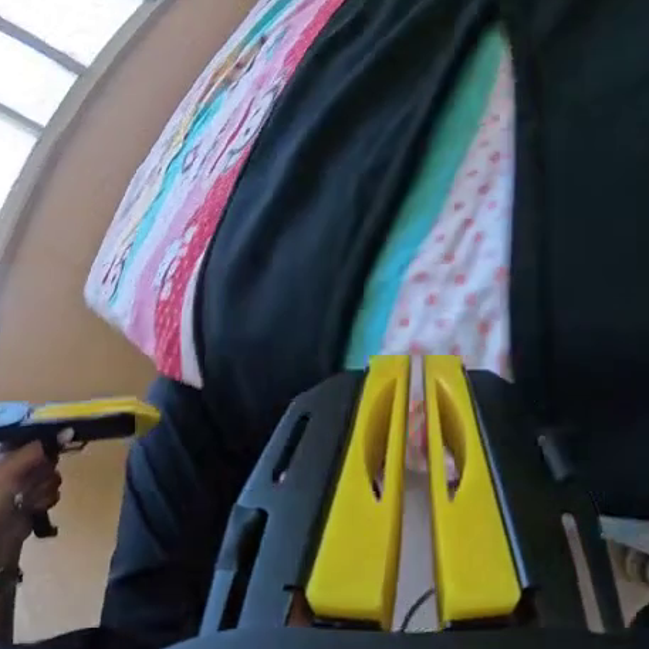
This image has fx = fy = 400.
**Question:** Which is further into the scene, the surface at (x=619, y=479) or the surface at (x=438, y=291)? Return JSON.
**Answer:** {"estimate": "surface at (x=438, y=291)"}

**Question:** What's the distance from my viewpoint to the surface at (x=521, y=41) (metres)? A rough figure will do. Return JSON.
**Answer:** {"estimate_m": 0.27}

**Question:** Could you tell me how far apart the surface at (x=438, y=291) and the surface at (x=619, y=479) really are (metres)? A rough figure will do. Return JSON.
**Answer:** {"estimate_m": 0.15}

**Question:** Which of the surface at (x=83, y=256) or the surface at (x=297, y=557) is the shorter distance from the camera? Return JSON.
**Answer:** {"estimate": "surface at (x=297, y=557)"}

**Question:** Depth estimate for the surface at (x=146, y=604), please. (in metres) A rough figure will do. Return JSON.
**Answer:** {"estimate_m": 0.33}

